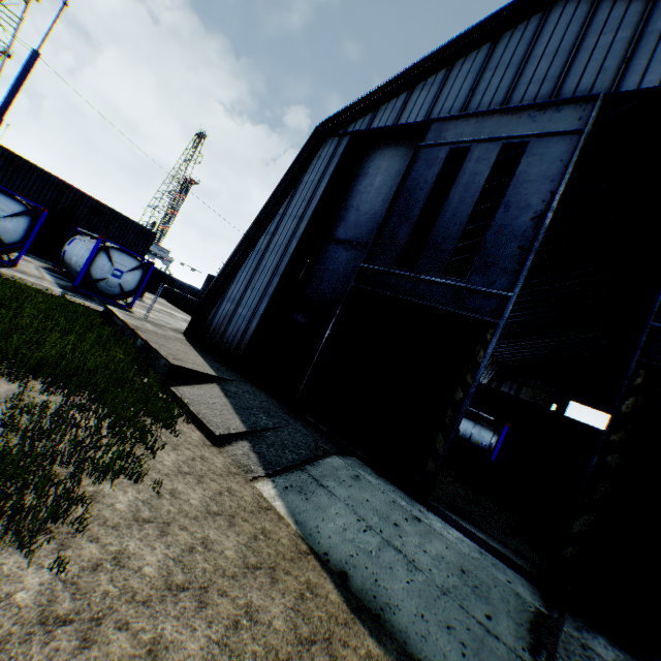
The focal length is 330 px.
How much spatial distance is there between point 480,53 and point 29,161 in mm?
30660

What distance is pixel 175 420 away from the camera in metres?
6.63

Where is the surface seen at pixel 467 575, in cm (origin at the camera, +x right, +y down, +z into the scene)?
(213, 382, 515)

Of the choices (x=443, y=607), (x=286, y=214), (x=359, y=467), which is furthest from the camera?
(x=286, y=214)

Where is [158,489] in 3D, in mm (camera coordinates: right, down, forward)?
(-2402, 2215, 4617)

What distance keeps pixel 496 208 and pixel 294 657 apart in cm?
2061

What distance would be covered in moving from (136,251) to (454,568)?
114 feet

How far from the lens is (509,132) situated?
9.11 metres

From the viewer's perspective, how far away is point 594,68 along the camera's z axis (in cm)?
848

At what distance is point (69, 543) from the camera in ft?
10.4

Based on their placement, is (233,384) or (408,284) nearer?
(408,284)

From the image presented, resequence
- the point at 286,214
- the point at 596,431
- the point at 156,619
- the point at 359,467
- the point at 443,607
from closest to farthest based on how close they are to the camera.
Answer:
the point at 156,619 < the point at 443,607 < the point at 359,467 < the point at 286,214 < the point at 596,431

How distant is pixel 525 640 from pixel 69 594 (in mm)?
5318

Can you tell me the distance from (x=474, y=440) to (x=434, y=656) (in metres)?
20.6

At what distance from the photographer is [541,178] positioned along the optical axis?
8164 mm

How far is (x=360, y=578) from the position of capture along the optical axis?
4645 mm

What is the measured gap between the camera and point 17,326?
734 centimetres

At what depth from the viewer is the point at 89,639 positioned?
8.17 feet

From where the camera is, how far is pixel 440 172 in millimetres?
10852

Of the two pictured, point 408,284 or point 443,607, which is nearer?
point 443,607

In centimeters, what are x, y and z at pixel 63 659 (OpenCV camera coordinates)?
(-186, 229, 230)

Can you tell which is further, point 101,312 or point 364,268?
point 101,312

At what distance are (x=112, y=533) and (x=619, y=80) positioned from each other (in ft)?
43.5
